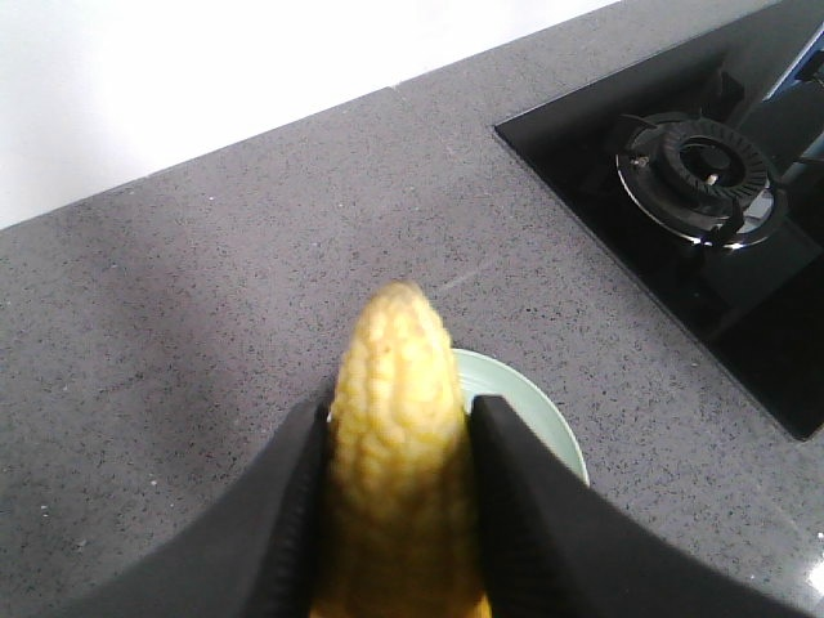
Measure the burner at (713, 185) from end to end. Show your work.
Actual size ≈ 18.7 cm
Edge pixels: (613, 136), (780, 219)
Size in the image = √((780 - 613)² + (219 - 136)²) = 186 px
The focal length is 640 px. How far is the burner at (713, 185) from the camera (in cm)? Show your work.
Depth = focal length · actual size / size in the image = 640 · 18.7 / 186 = 64.3 cm
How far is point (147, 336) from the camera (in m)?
0.497
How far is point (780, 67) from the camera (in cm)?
81.4
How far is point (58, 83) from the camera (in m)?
0.465
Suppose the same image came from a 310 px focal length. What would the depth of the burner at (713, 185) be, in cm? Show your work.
Depth = focal length · actual size / size in the image = 310 · 18.7 / 186 = 31.2 cm
